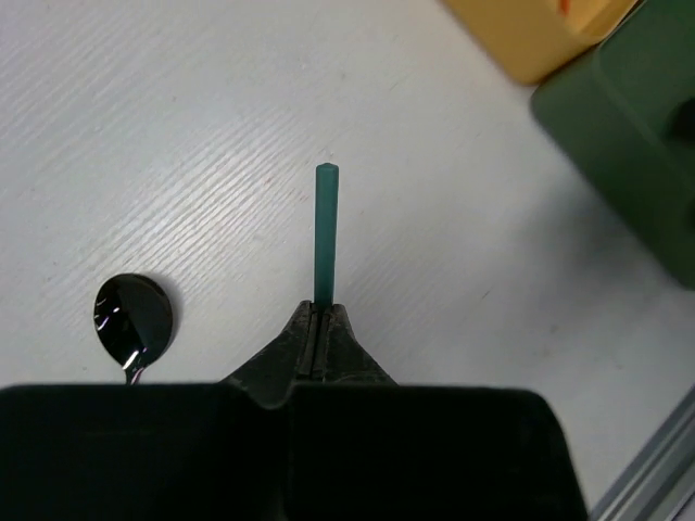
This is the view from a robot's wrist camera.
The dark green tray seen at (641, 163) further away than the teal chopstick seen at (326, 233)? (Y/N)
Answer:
Y
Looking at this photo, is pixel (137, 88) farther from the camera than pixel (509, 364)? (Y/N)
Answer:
N
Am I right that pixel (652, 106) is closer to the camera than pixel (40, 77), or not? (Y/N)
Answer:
N
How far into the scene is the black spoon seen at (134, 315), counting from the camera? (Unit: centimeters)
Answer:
21.4
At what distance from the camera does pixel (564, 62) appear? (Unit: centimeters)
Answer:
23.3
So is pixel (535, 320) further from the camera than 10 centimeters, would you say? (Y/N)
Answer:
Y
